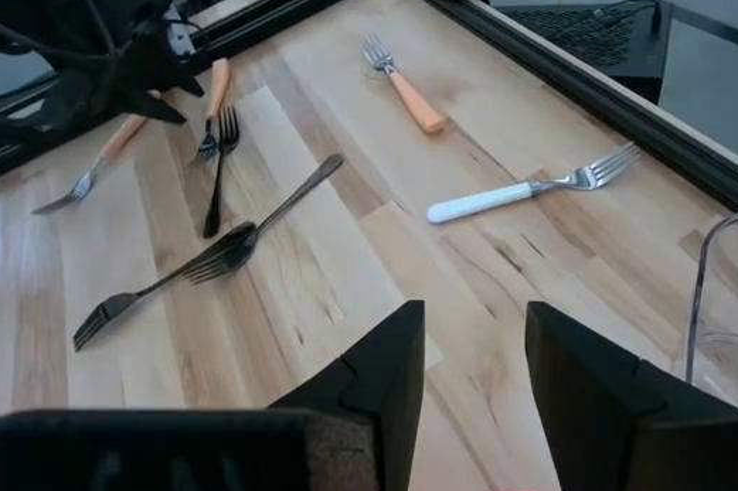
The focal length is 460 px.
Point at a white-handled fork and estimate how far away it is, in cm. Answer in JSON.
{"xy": [519, 197], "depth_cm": 37.0}
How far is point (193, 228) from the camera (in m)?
0.44
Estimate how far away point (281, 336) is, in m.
0.35
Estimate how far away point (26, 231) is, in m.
0.49
